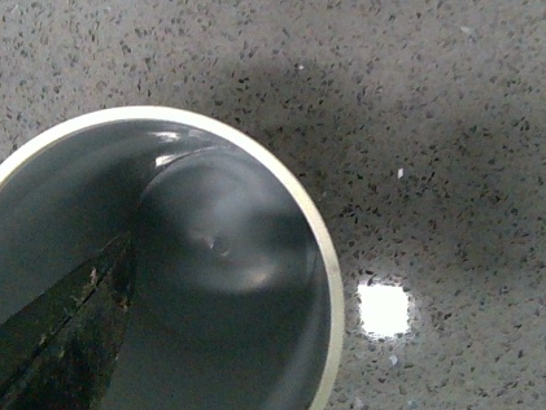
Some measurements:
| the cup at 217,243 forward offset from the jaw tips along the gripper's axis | 6.8 centimeters. |
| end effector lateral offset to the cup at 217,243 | Left by 3.7 centimeters. |
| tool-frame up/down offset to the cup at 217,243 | Down by 6.1 centimeters. |
